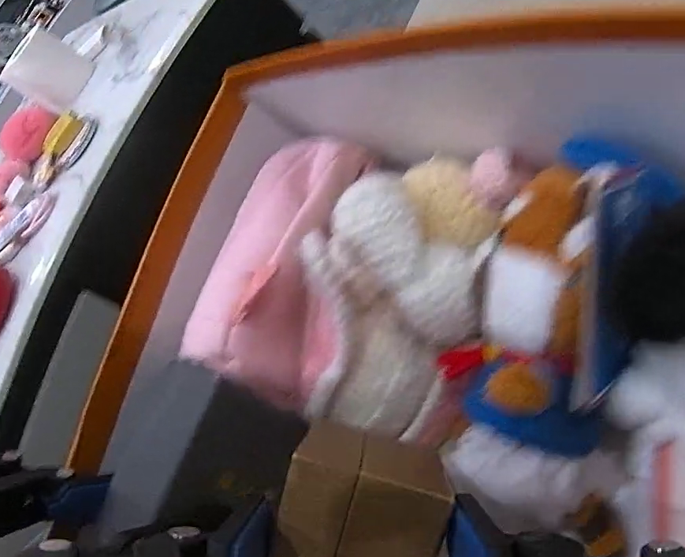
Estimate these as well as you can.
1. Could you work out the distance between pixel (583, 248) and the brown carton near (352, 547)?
About 10.5 centimeters
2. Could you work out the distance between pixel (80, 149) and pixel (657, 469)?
About 69.9 centimeters
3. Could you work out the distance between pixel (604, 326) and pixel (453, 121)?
About 10.4 centimeters
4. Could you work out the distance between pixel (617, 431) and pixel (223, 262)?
About 15.9 centimeters
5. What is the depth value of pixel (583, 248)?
About 16.2 centimeters
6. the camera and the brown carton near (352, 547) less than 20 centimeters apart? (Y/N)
Y
